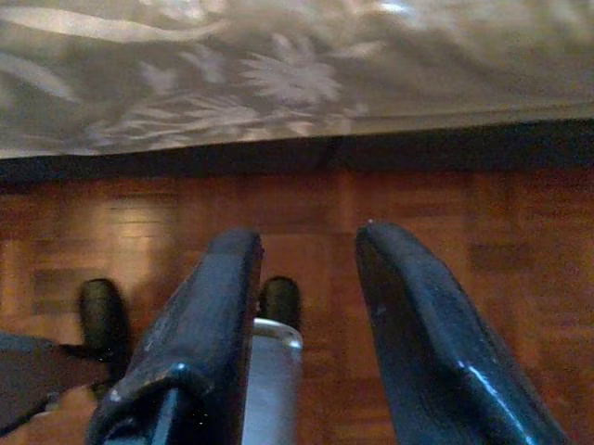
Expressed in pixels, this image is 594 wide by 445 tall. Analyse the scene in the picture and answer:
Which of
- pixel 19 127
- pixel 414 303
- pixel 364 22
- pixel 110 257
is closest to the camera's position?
pixel 414 303

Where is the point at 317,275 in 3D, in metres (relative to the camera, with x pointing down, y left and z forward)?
(0.106, -0.045, 0.674)

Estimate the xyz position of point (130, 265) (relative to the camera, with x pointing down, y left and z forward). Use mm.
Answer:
(85, 287, 659)

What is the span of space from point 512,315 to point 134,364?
0.792 meters

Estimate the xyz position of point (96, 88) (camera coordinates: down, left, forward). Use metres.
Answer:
(-0.115, 0.176, 0.333)

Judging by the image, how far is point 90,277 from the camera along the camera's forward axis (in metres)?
0.664

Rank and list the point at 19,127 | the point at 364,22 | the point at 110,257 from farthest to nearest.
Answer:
the point at 110,257 → the point at 19,127 → the point at 364,22

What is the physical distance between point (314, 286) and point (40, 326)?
489mm

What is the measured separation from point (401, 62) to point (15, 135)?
1.294 ft

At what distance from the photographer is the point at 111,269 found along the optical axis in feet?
2.189

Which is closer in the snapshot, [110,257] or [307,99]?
[307,99]

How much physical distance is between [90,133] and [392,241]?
41.6cm

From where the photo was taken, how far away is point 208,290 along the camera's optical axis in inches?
2.58

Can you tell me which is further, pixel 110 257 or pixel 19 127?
pixel 110 257

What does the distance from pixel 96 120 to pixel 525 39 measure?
40.7 centimetres

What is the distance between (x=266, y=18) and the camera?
279mm

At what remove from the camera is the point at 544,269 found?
707 millimetres

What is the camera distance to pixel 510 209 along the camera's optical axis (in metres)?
0.710

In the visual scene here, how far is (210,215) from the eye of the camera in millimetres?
678

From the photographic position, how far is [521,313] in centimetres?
69.9

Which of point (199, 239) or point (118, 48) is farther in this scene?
point (199, 239)

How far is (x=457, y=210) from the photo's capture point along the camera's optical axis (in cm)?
70.2

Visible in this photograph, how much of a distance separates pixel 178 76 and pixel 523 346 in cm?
74.8
